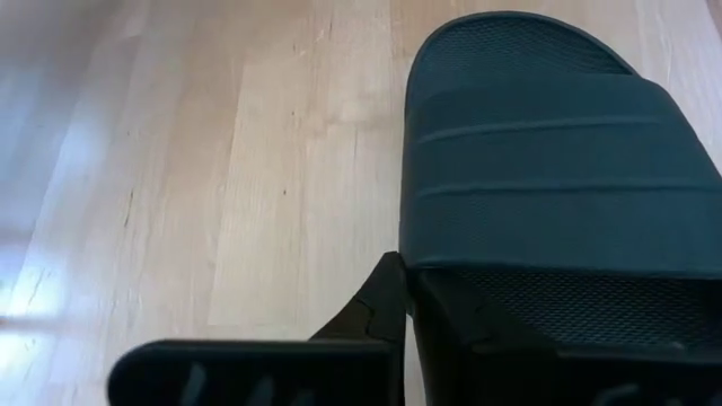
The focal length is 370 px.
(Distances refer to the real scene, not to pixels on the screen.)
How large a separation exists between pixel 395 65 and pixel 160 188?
15.2 cm

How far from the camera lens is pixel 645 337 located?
3.85 inches

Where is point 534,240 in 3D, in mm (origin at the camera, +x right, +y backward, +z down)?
(49, -105, 10)

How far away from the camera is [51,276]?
0.689 ft

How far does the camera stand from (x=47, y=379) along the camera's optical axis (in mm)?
186

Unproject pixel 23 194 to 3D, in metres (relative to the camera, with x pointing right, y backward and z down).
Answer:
(-0.228, -0.242, -0.008)

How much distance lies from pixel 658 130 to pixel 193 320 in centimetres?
20.4

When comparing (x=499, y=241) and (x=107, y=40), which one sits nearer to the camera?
(x=499, y=241)

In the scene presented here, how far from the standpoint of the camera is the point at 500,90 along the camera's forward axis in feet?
0.430

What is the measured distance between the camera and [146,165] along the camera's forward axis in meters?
0.222

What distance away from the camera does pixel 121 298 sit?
0.193 metres

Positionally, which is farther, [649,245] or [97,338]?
[97,338]

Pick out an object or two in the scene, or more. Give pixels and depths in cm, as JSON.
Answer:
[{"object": "strap", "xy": [553, 169], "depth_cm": 11.4}]

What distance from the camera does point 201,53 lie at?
0.246 meters

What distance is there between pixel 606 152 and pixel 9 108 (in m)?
0.392

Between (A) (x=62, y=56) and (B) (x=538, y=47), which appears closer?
(B) (x=538, y=47)

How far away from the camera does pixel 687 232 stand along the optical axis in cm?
10.0

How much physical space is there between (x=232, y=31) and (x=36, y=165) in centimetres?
16.4
